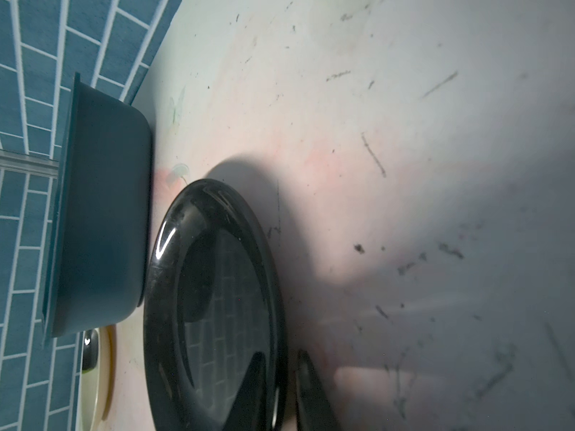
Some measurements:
(1) what depth is the surface at (306, 355) at
Round it.
Solution: The distance from the camera to the surface at (306, 355) is 4 in.
(2) Depth-wise, which is further back, the surface at (187, 134) or the surface at (456, 349)?
Solution: Comparing how far the surface at (187, 134) and the surface at (456, 349) are from the camera, the farther is the surface at (187, 134).
(3) I want to know how far the surface at (276, 213) is from the surface at (456, 349). Round it.
Solution: From the surface at (276, 213) to the surface at (456, 349) it is 3 in.
(4) Compute the depth of the surface at (360, 226) in camera coordinates. Round it.
Solution: In this image, the depth of the surface at (360, 226) is roughly 3 in.
(5) i need the depth for the surface at (419, 164)
Round it.
Solution: The camera is separated from the surface at (419, 164) by 3 in.
(6) If I drew a straight line from the surface at (187, 134) to the surface at (306, 355), how long would it be? Round it.
Solution: The Euclidean distance from the surface at (187, 134) to the surface at (306, 355) measures 7 in.
